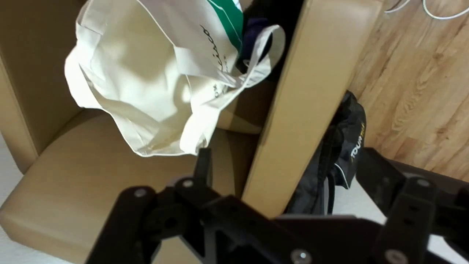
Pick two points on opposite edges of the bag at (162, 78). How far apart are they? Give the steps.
Real span ≈ 33.0 cm
Edges: (66, 78), (264, 78)
Span in pixels = 264 - 66 = 198 px
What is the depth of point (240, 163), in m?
0.773
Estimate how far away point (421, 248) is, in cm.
7.2
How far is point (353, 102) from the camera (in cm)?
100.4
